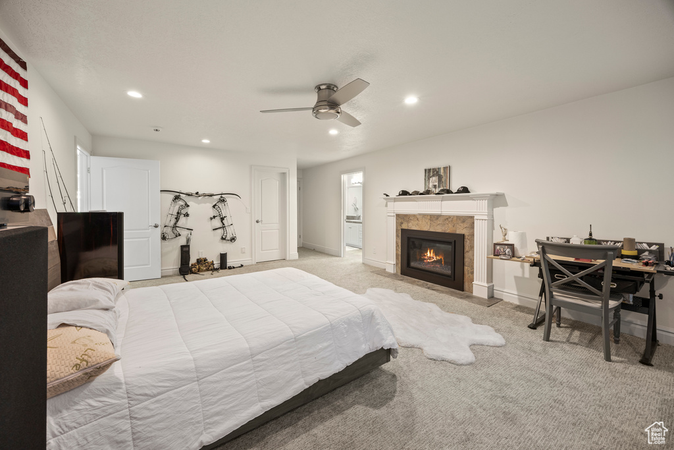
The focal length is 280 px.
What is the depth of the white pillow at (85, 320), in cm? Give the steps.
Edges: (47, 322), (116, 327)
Real size ≈ 34.3 cm
Size in the image = √((116 - 47)² + (327 - 322)²) = 69 px
Depth = focal length · real size / size in the image = 280 · 34.3 / 69 = 139.2 cm
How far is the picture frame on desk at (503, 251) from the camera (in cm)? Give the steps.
Edges: (492, 250), (514, 250)
Real size ≈ 27.0 cm
Size in the image = 514 - 492 = 22 px
Depth = focal length · real size / size in the image = 280 · 27.0 / 22 = 343.6 cm
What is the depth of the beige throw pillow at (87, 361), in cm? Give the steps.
Edges: (47, 357), (119, 357)
Real size ≈ 29.5 cm
Size in the image = 119 - 47 = 72 px
Depth = focal length · real size / size in the image = 280 · 29.5 / 72 = 114.7 cm
